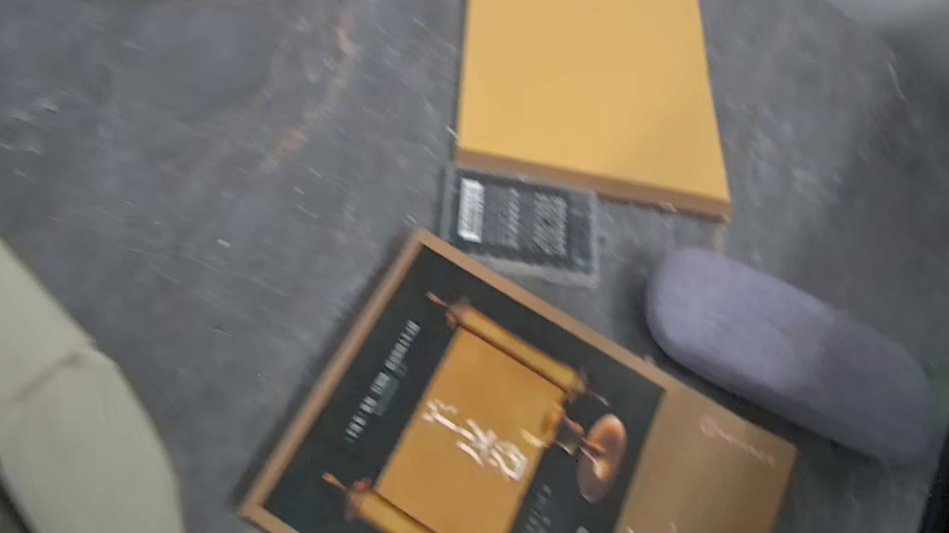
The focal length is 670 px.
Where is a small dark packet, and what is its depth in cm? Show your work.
Position in the image: (525, 218)
Edge pixels: (452, 213), (595, 242)
Apparent size = √((595 − 452)² + (242 − 213)²) = 146 px
Physical size ≈ 8.2 cm
Distance from the camera = focal length × physical size / apparent size = 670 × 8.2 / 146 = 37.6 cm
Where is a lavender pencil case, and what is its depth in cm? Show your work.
Position in the image: (792, 352)
Edge pixels: (647, 283), (940, 430)
Apparent size = √((940 − 647)² + (430 − 283)²) = 328 px
Physical size ≈ 16.6 cm
Distance from the camera = focal length × physical size / apparent size = 670 × 16.6 / 328 = 33.9 cm
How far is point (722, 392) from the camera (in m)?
0.355
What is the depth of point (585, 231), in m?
0.378
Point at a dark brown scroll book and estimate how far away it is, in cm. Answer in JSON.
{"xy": [513, 471], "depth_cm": 29.9}
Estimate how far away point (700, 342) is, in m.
0.336
